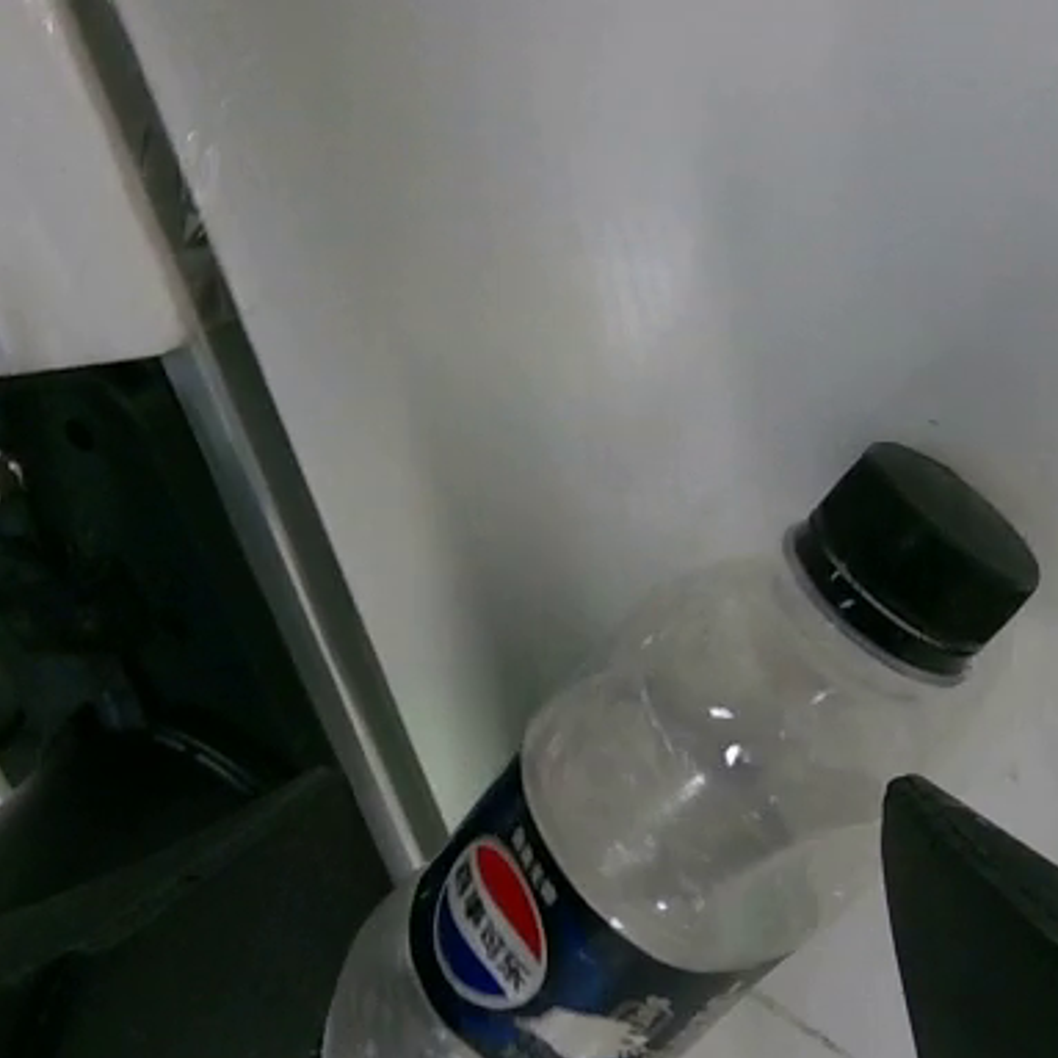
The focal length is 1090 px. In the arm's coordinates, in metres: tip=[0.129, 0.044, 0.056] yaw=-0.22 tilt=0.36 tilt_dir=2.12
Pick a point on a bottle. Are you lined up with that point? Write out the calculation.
Bottle: pixel (680, 821)
Spot straight below the gripper: (621, 772)
Error right in the picture ~ 0.009 m
Error up in the picture ~ -0.004 m
Picture right, in the arm's axes = (cos(yaw), sin(yaw)) = (cos(-0.22), sin(-0.22)) = (0.976, -0.218)
Picture up, in the arm's axes = (-sin(yaw), cos(yaw)) = (0.218, 0.976)
Move = error right * picture right + error up * picture up = 0.009 * (0.976, -0.218) + (-0.004) * (0.218, 0.976) = (0.008, -0.006) m
Target = tip + move = (0.129, 0.044) + (0.008, -0.006) = (0.137, 0.038) m
Length of the move = sqrt(0.008**2 + (-0.006)**2) = 0.010 m
Lined up (within 0.02 m)? 0.010 < 0.02, so yes
